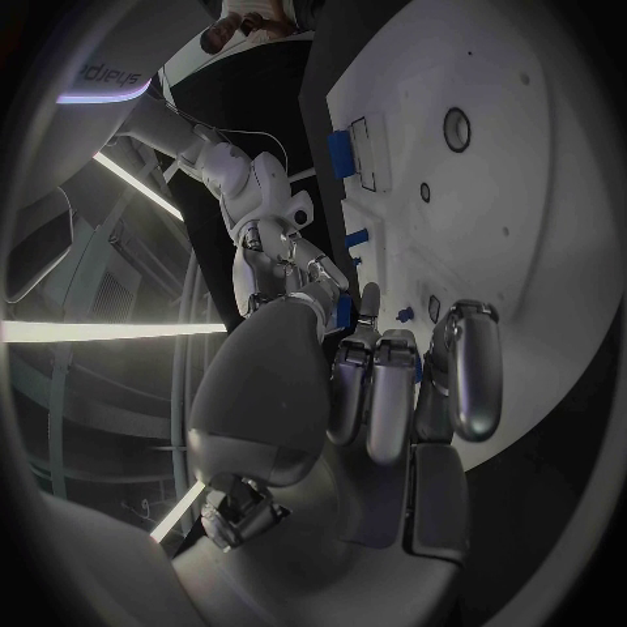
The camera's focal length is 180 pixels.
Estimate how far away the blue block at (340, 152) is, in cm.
22.6
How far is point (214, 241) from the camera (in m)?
1.260
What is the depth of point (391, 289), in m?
0.260
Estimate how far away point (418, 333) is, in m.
0.203
